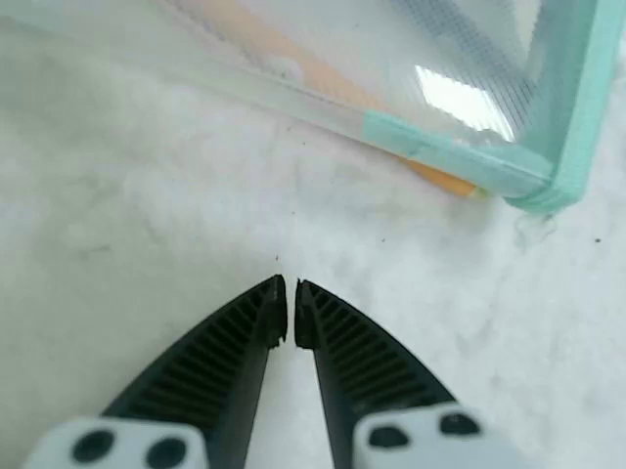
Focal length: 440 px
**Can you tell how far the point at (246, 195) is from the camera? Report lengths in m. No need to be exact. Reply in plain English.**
The depth of the point at (246, 195) is 0.15m.

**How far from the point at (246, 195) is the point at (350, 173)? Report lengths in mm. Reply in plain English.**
distance from the point at (350, 173) to the point at (246, 195) is roughly 37mm

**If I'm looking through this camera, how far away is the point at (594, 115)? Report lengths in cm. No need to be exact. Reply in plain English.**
Relative to the camera, the point at (594, 115) sits at a depth of 15cm.

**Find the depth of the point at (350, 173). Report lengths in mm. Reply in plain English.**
Looking through the camera, the point at (350, 173) is about 156mm away.

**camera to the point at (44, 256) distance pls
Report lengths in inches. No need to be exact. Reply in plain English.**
The point at (44, 256) is at a depth of 6in.

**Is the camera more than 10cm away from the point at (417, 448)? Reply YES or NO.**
NO.

